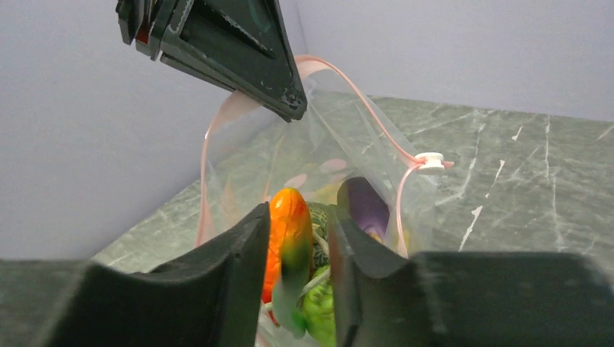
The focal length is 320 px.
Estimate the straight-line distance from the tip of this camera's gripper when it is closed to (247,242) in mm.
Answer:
50

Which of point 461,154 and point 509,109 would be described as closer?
point 461,154

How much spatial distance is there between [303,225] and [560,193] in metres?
0.378

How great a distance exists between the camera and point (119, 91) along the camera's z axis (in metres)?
0.528

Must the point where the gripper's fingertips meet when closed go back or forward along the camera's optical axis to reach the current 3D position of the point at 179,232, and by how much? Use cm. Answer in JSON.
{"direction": "forward", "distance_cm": 38.6}

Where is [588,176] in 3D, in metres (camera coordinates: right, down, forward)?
(0.382, 0.006, 0.431)

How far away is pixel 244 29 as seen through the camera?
0.502ft

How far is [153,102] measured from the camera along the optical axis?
57.4cm

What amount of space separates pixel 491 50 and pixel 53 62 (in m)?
0.712

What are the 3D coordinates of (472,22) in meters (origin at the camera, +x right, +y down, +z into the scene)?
(0.286, -0.268, 0.556)

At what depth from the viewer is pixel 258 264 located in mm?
121

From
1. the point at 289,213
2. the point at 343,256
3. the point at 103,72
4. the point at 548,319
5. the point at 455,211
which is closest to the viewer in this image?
the point at 548,319

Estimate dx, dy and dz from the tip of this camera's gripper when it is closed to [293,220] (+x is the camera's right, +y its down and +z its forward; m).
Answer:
(-0.009, 0.020, 0.101)

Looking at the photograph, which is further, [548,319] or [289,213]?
[289,213]

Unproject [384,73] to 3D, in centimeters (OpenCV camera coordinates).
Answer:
(16.7, -23.0, 73.2)

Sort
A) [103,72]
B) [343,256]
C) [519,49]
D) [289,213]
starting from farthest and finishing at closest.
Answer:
[519,49] → [103,72] → [289,213] → [343,256]

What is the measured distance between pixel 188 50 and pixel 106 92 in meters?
0.476

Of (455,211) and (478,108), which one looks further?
(478,108)

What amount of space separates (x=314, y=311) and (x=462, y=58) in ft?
1.856

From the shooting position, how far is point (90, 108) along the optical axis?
50.2 centimetres

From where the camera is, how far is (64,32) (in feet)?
1.489

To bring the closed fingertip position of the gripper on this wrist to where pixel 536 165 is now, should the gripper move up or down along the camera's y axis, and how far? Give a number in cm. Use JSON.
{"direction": "up", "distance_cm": 2.8}

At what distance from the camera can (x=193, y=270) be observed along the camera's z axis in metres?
0.072

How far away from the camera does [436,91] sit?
675 millimetres

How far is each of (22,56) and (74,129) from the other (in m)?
0.115

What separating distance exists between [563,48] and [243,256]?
624 mm

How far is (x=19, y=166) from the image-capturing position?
453 millimetres
